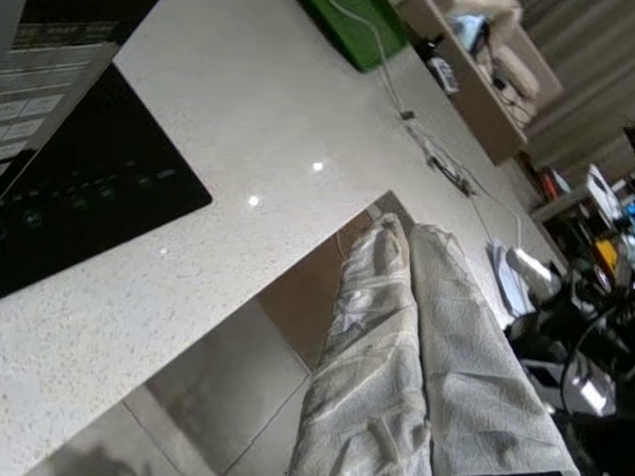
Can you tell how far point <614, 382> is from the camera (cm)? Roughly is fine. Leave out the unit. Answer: 66
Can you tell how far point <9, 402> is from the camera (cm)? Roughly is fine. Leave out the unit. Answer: 37
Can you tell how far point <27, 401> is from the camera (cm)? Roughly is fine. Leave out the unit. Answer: 37
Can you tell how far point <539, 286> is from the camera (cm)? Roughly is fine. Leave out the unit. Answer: 106
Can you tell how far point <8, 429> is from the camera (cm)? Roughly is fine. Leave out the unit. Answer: 36
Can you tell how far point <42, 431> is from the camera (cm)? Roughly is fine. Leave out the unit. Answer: 37
